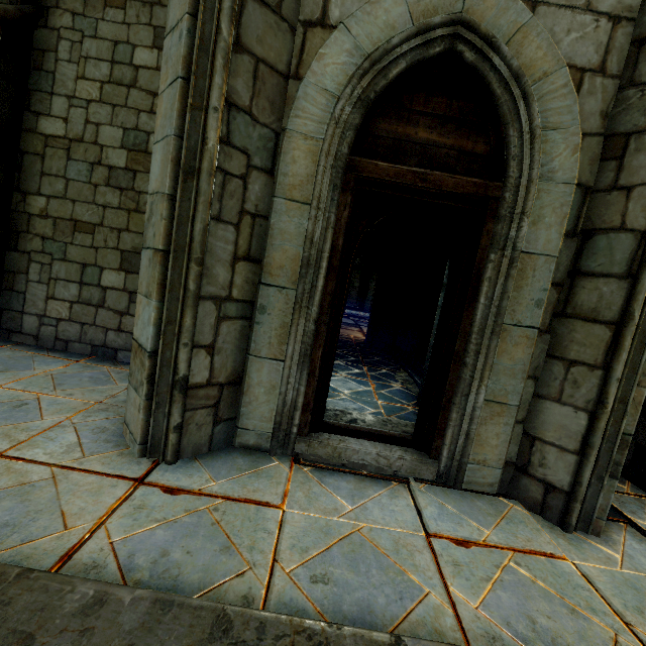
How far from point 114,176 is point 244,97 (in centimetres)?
342

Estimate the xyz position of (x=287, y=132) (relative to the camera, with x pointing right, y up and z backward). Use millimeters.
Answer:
(-306, 1623, -2756)

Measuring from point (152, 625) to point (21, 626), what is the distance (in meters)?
0.51

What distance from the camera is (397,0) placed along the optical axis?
2613mm

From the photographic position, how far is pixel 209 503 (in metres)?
2.37

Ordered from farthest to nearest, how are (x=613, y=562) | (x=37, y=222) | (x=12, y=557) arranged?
(x=37, y=222)
(x=613, y=562)
(x=12, y=557)

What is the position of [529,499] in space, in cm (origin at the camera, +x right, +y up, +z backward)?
(192, -164, -301)

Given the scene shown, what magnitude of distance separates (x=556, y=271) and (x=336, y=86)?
2490 mm

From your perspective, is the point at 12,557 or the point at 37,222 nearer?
the point at 12,557

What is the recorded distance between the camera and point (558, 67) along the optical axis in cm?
265

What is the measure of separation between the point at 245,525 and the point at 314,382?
4.18 ft

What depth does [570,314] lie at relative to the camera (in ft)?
9.34

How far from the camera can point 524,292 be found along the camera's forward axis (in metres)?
2.87

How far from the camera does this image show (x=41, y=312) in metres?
4.92

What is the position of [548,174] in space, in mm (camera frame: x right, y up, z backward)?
(1922, 1268, -2752)

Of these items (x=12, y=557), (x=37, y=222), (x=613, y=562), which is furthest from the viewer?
(x=37, y=222)

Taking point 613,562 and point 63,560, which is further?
point 613,562

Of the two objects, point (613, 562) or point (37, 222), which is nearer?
point (613, 562)

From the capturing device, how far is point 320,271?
2.90 meters

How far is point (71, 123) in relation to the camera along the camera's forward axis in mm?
4766

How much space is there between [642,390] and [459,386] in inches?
54.7

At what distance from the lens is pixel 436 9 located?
262cm

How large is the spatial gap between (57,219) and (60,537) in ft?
15.6
